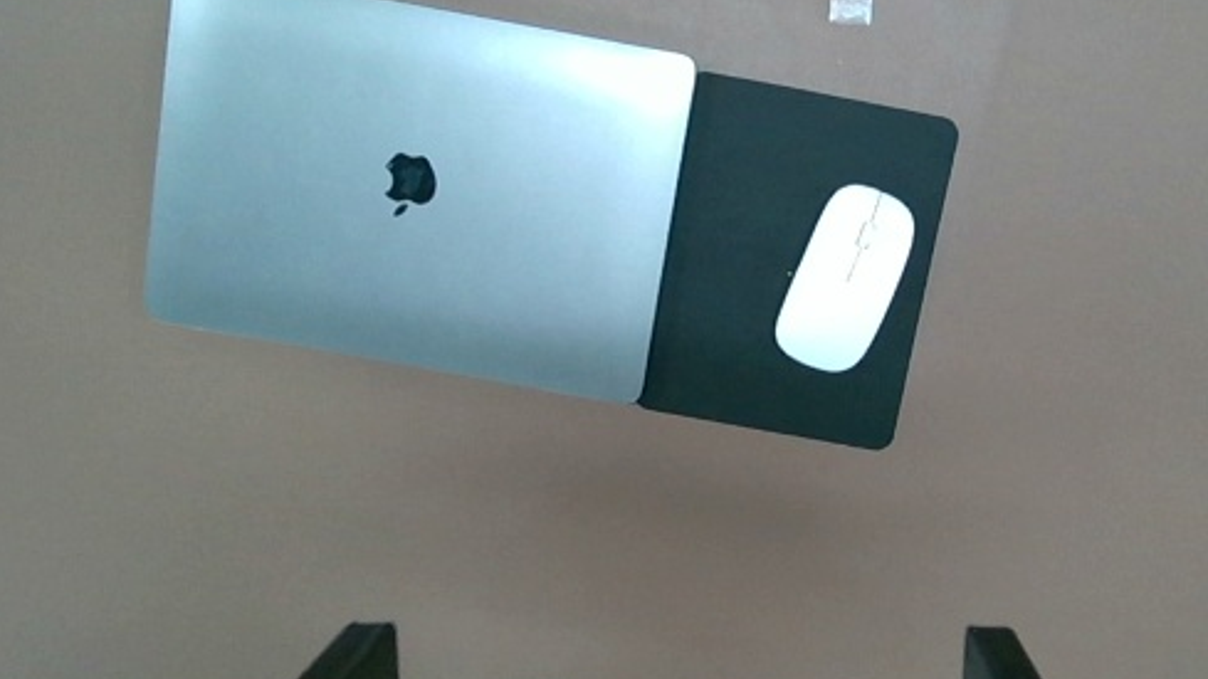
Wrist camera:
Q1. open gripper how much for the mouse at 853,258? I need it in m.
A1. 0.059 meters.

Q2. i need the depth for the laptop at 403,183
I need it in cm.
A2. 54.1 centimeters.

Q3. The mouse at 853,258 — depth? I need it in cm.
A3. 56.9 centimeters.

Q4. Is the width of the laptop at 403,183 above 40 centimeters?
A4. No.

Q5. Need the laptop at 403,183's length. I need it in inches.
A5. 11.4 inches.

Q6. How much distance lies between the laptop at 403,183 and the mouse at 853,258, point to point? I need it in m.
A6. 0.262 meters.

